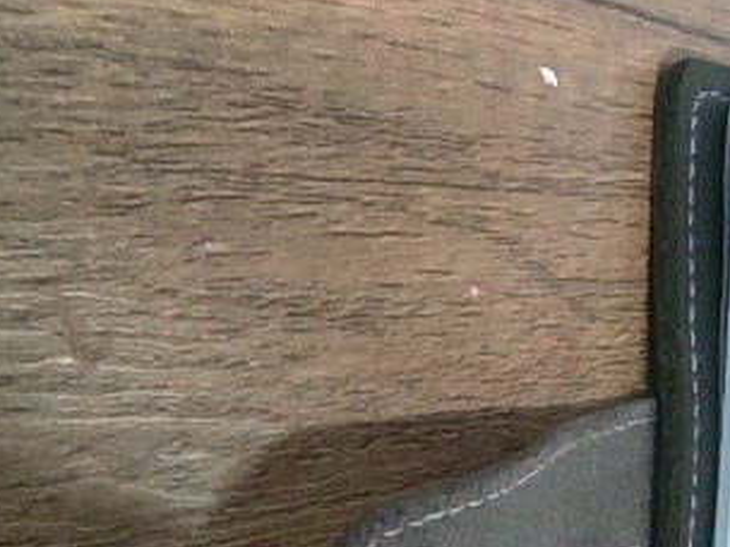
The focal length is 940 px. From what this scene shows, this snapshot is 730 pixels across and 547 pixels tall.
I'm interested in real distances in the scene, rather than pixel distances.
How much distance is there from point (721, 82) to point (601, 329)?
1.41 inches

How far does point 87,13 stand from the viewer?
71mm

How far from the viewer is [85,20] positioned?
7.1cm

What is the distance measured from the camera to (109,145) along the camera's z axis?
0.072m

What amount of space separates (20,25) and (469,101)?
0.043 m

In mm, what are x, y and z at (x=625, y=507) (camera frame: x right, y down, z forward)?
(32, 29, 112)

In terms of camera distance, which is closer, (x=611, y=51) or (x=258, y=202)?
(x=258, y=202)

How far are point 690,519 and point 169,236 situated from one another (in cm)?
7.6

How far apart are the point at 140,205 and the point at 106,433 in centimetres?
1.7

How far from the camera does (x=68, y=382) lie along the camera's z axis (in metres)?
0.071

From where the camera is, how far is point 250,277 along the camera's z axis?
8.0 cm

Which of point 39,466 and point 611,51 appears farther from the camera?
point 611,51

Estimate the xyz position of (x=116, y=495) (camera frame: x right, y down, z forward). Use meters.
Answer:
(-0.019, 0.017, 0.073)

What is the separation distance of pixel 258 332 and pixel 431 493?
0.026 meters

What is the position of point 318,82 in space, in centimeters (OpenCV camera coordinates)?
(-0.4, -1.6, 8.4)

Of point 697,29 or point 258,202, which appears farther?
point 697,29

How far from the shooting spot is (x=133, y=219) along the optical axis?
7.4 cm

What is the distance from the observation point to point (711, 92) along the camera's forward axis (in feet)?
0.382

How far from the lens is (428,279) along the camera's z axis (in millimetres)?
93

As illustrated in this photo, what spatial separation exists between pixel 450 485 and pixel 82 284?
4.3 cm

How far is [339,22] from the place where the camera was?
0.085 meters
